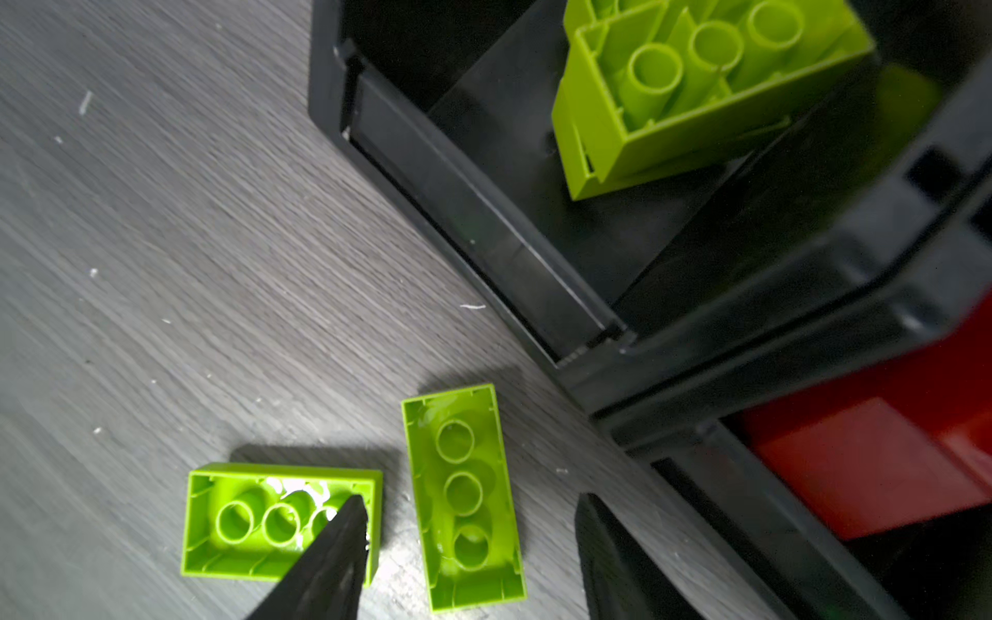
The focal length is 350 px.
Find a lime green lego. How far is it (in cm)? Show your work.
Pixel: (466, 520)
Edges: (416, 505), (510, 491)
Size in the image = √((510 - 416)² + (505 - 491)²) = 95 px
True size ≈ 3.1 cm
Distance = focal length × true size / size in the image = 350 × 3.1 / 95 = 11.4 cm
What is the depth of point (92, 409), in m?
0.135
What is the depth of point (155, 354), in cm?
13.6
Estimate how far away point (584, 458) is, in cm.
12.5
